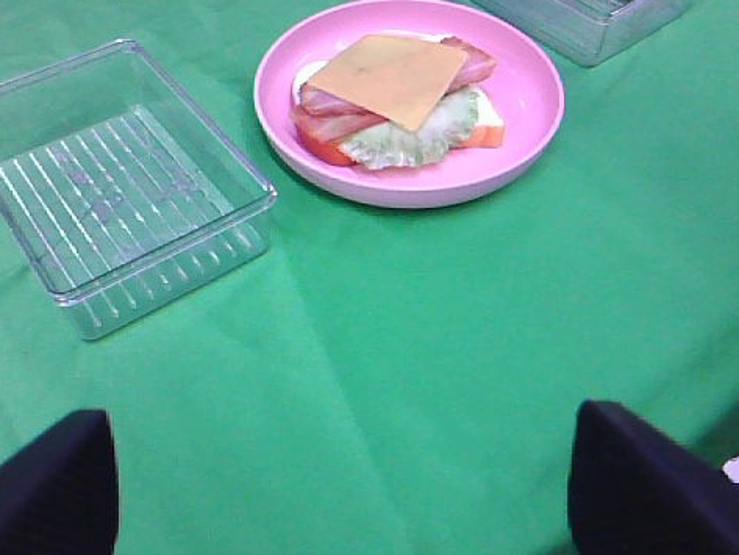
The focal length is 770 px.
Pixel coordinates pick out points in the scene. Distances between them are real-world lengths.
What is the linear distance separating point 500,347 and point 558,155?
0.17 m

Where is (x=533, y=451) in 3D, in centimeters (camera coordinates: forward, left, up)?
(39.2, -8.2, -8.6)

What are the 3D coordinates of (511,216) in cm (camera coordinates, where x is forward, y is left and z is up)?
(49.2, -9.0, 3.9)

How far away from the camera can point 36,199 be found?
49.3cm

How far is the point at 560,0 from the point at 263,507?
42.9cm

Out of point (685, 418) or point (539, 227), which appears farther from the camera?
point (539, 227)

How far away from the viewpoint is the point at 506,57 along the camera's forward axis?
0.57m

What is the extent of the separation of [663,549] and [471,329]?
1.126ft

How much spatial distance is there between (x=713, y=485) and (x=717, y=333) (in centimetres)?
38.1

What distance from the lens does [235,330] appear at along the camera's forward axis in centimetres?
43.2

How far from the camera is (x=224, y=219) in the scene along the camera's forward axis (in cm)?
42.0

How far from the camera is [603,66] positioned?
1.946ft

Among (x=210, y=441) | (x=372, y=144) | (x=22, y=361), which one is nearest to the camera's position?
(x=210, y=441)

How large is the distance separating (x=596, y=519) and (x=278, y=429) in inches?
11.59

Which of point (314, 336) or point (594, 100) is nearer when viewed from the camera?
point (314, 336)

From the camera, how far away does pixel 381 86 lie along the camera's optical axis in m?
0.52

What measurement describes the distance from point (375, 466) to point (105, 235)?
0.22m

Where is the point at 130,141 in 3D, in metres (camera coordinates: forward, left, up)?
(0.529, 0.166, 0.095)

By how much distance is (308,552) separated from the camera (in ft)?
1.17

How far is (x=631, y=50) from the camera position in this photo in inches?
23.88

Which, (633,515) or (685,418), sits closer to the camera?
(633,515)

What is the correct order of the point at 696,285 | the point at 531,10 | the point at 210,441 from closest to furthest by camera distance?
1. the point at 210,441
2. the point at 696,285
3. the point at 531,10

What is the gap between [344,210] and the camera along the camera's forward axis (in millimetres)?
493
